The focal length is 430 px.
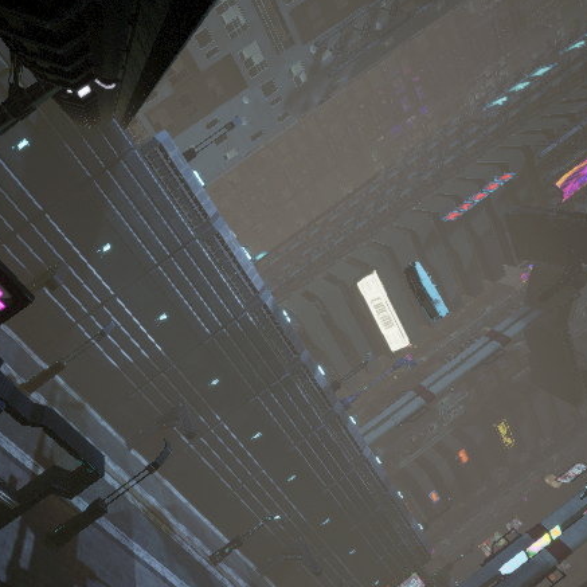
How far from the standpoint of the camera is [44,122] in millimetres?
21080

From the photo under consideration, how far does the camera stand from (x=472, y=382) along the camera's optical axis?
56405mm

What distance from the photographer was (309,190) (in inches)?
2771

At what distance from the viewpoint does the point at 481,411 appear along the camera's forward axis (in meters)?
59.5

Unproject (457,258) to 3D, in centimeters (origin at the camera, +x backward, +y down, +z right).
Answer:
(-5041, -366, 1758)

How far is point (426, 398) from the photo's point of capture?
41.6m

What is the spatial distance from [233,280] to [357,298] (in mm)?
20778

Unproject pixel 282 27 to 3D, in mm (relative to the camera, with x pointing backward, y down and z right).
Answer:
(-39075, -23056, -1281)

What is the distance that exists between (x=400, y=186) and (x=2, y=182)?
40546mm

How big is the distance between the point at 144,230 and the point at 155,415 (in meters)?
12.6

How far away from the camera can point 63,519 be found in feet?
53.8

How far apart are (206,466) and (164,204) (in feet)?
62.9

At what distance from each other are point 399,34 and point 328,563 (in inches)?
1943

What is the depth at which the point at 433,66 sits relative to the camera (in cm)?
7146

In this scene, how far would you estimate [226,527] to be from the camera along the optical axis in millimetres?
33511

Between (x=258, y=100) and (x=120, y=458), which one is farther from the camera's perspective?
(x=258, y=100)

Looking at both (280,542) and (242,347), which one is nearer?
(242,347)

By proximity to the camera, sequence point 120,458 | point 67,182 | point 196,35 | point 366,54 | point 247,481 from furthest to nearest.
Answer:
point 366,54, point 196,35, point 247,481, point 120,458, point 67,182

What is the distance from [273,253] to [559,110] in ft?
113

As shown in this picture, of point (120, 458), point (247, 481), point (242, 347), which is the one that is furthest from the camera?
point (247, 481)

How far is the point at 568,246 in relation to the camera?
44.3 m

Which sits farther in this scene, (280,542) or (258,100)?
(258,100)

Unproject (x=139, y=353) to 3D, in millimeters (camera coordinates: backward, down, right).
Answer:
(-26395, 3910, -10034)
